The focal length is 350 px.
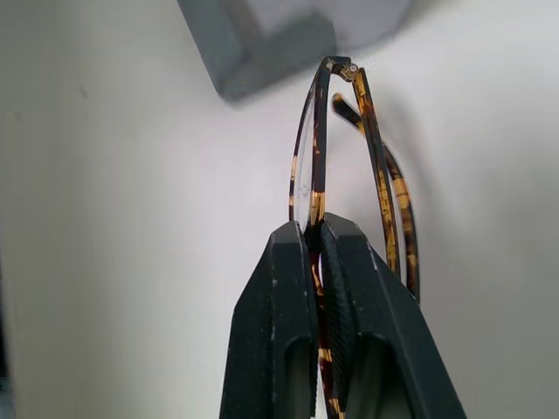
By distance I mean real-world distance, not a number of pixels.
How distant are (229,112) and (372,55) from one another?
73 mm

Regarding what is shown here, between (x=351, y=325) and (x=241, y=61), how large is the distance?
11.9 centimetres

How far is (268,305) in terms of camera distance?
0.066 m

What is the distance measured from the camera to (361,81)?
0.376 feet

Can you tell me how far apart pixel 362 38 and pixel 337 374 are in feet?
0.506

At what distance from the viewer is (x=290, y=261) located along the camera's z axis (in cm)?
7.3

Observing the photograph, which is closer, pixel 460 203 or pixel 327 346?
pixel 327 346

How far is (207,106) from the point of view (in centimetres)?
16.7

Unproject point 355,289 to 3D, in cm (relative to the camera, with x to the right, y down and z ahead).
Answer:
(1.5, 1.5, 6.5)

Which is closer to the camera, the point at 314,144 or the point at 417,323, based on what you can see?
the point at 417,323

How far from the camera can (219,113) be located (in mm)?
165

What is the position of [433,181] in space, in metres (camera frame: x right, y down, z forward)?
(0.064, -0.011, 0.139)

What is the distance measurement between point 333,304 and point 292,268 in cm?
1.1

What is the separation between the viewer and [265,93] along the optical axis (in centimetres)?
16.5

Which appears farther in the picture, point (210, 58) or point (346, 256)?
point (210, 58)

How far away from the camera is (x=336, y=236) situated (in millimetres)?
78

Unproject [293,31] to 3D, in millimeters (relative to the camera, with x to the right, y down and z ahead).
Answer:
(7, -74, 143)

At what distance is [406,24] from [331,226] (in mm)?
134

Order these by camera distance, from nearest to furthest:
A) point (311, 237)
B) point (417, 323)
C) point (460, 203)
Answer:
point (417, 323) < point (311, 237) < point (460, 203)

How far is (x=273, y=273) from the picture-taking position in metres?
0.070

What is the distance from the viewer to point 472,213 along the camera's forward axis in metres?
0.133

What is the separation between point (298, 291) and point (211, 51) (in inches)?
4.80

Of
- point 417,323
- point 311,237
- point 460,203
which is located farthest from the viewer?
point 460,203
